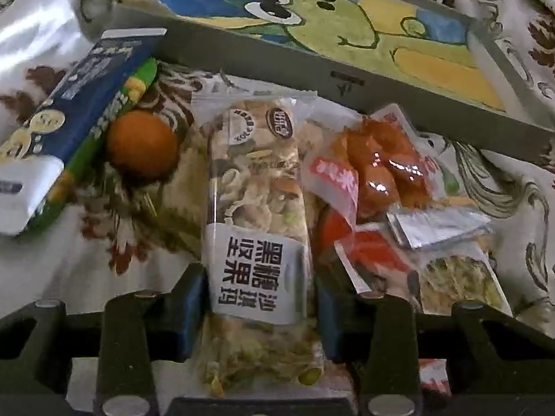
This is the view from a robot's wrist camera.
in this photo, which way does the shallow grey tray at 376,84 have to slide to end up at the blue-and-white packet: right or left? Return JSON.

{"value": "left"}

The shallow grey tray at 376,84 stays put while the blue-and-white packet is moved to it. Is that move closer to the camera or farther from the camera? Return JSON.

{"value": "farther"}

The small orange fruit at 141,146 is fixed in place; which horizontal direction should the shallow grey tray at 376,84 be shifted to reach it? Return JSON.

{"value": "left"}

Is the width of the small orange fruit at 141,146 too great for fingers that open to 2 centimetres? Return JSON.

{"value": true}

